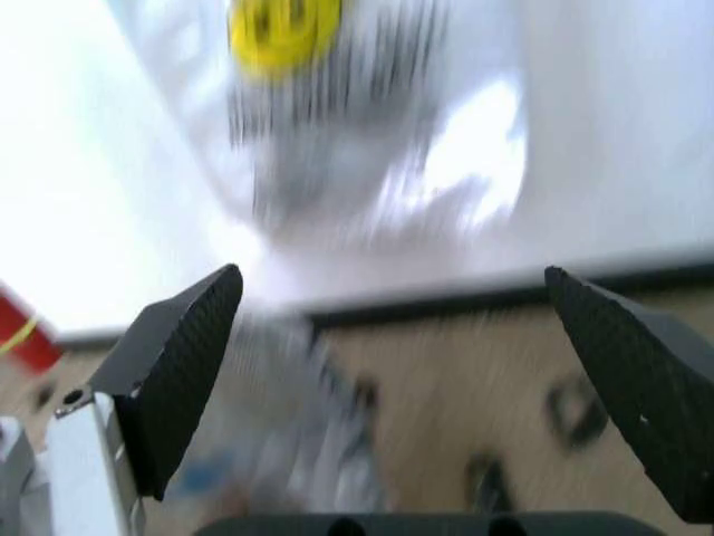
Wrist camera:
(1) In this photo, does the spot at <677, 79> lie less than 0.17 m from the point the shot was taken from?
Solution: No
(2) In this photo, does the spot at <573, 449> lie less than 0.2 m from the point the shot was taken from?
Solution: No
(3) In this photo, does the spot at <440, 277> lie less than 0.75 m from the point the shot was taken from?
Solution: Yes
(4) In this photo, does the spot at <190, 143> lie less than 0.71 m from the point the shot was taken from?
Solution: Yes
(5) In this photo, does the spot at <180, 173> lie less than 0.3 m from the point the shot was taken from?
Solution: No
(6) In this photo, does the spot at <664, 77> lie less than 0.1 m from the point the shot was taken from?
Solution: No
